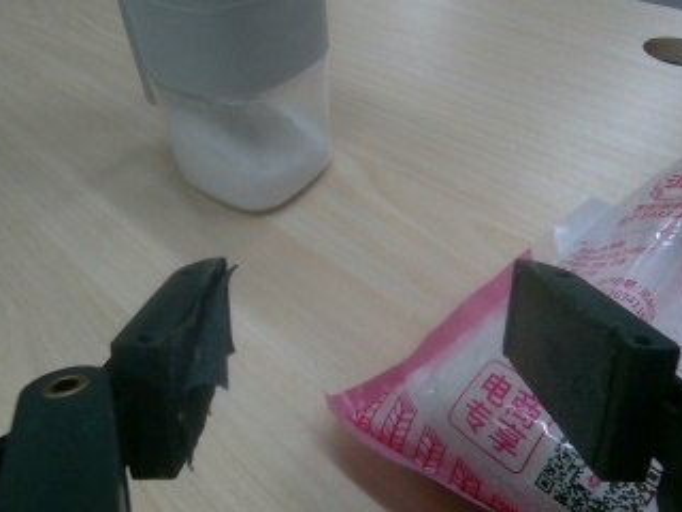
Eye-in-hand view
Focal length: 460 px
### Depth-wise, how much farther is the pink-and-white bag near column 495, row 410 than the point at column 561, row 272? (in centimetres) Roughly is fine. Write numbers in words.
four centimetres

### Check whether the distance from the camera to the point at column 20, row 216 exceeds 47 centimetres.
no

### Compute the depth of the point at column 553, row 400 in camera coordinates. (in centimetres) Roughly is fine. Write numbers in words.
eight centimetres

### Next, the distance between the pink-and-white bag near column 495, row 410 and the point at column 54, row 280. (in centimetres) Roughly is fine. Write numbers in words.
twenty centimetres

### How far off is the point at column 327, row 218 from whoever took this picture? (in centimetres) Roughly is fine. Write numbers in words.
twenty-four centimetres

